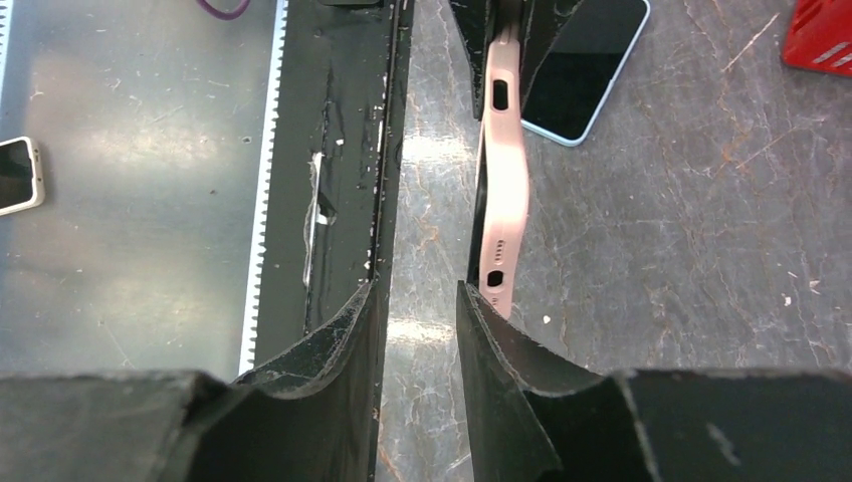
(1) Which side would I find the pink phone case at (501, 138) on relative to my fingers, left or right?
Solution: right
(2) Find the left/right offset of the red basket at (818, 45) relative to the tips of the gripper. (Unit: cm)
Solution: right: 31.3
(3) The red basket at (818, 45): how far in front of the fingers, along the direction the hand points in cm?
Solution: 24.9
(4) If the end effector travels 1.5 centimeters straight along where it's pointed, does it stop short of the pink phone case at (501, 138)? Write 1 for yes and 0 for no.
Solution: 1
